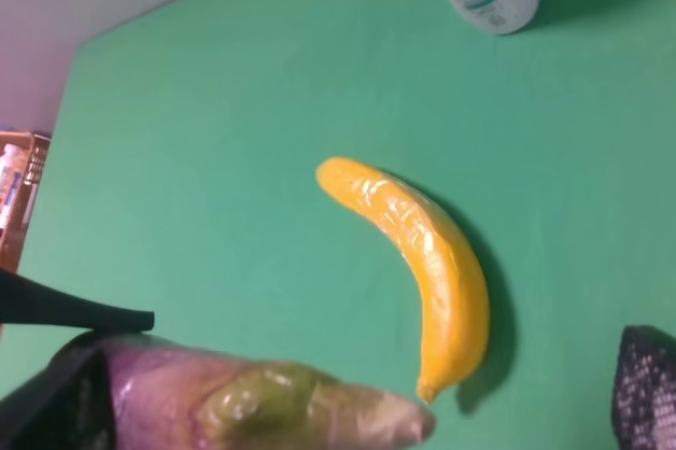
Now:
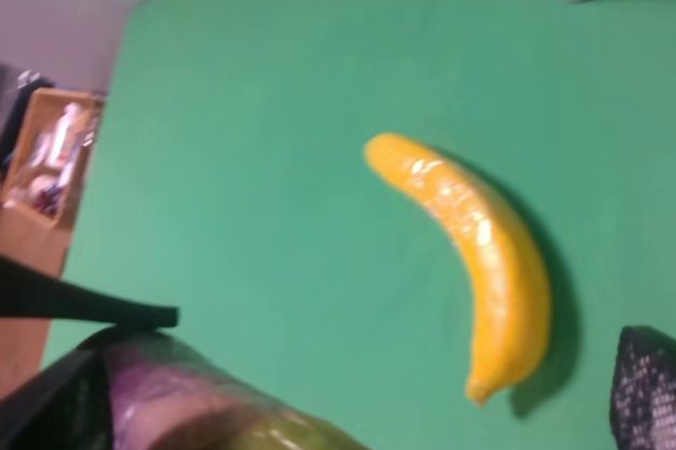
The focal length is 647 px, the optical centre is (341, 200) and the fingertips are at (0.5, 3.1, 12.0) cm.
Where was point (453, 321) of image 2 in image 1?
[403, 329]
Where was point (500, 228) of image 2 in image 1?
[442, 239]
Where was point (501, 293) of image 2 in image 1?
[445, 297]
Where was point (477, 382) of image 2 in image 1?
[426, 382]
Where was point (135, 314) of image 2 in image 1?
[119, 317]
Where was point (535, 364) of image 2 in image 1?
[477, 361]
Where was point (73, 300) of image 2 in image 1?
[62, 306]
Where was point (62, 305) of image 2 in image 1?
[51, 311]
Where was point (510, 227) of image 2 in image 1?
[451, 238]
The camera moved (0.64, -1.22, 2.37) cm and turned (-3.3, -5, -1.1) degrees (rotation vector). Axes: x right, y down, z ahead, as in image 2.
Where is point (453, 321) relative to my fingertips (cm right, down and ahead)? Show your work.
Match in image 1: (403, 329)
Lens distortion: small
Without the rotation = (403, 329) rotated by (3.3, 5, 1.1) degrees = (458, 294)
Parallax in y = 294 - 321 = -27 px
Pixels from centre = 294 - 200 = 94 px
Depth = (focal length * move down - pixels from centre * move ahead) / parallax = (647 * (-1.22) - 94 * 2.37) / (-27) = (-789.34 - 222.78) / (-27) = -1012.12 / (-27) = 37.5 cm
Right of the camera = (x - centre x) * depth / focal length = (453 - 341) * 37.5 / 647 = 6.5 cm
Down from the camera = (y - centre y) * depth / focal length = (321 - 200) * 37.5 / 647 = 7.0 cm
Offset = (right, down, depth) - fingertips = (6.5, 7.0, 37.5) - (0.5, 3.1, 12.0) = (6.0, 3.9, 25.5) cm
Between the fingers? no
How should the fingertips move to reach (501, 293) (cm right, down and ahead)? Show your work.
Match in image 1: (445, 297)
Lens distortion: small
Without the rotation = (445, 297) rotated by (3.3, 5, 1.1) degrees = (501, 263)
Parallax in y = 263 - 293 = -30 px
Pixels from centre = 263 - 200 = 63 px
Depth = (focal length * move down - pixels from centre * move ahead) / parallax = (647 * (-1.22) - 63 * 2.37) / (-30) = (-789.34 - 149.31) / (-30) = -938.65 / (-30) = 31.3 cm
Right of the camera = (x - centre x) * depth / focal length = (501 - 341) * 31.3 / 647 = 7.7 cm
Down from the camera = (y - centre y) * depth / focal length = (293 - 200) * 31.3 / 647 = 4.5 cm
Offset = (right, down, depth) - fingertips = (7.7, 4.5, 31.3) - (0.5, 3.1, 12.0) = (7.2, 1.4, 19.3) cm
Between the fingers? no
